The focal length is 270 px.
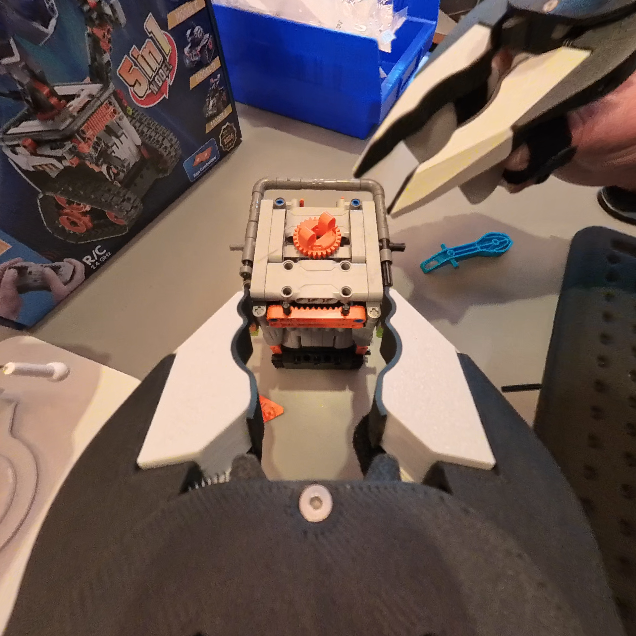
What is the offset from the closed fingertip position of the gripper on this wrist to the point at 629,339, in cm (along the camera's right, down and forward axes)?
(25.3, 3.3, 6.6)

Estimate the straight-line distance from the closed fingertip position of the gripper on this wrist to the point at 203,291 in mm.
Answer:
161

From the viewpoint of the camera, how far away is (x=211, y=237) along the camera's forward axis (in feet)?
0.96

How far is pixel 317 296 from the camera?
5.67 inches

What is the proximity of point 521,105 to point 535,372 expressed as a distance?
200mm

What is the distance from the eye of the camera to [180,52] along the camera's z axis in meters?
0.24

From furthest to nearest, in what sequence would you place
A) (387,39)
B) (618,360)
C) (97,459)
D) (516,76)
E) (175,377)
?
(387,39)
(618,360)
(516,76)
(175,377)
(97,459)

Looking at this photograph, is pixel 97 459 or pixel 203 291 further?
pixel 203 291

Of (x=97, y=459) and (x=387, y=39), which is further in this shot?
(x=387, y=39)

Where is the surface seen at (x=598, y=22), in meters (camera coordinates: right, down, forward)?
(0.126, -0.133, 0.120)

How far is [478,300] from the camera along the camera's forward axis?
257 mm

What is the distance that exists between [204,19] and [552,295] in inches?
16.21

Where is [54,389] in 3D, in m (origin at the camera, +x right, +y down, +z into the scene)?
(-0.222, 0.060, 0.225)

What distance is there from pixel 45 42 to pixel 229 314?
229 millimetres

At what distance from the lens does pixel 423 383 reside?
7.9 centimetres

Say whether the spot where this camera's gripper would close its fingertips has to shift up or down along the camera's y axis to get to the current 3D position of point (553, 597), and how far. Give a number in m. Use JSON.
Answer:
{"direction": "down", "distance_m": 0.057}

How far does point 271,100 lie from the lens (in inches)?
14.21

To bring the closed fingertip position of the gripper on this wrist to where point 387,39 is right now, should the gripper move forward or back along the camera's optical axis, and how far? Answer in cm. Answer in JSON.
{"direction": "forward", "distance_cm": 13.3}

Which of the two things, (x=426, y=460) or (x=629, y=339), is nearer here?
(x=426, y=460)

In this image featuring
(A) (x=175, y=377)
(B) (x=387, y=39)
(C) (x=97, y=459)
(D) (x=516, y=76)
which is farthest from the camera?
(B) (x=387, y=39)

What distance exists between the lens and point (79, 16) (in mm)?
176

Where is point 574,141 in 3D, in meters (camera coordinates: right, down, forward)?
(0.144, -0.099, 0.150)

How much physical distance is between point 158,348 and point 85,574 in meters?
0.23

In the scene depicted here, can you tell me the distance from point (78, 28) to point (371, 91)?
25.3 cm

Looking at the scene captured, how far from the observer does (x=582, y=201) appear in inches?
11.92

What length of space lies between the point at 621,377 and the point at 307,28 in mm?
421

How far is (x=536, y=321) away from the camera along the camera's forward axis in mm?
247
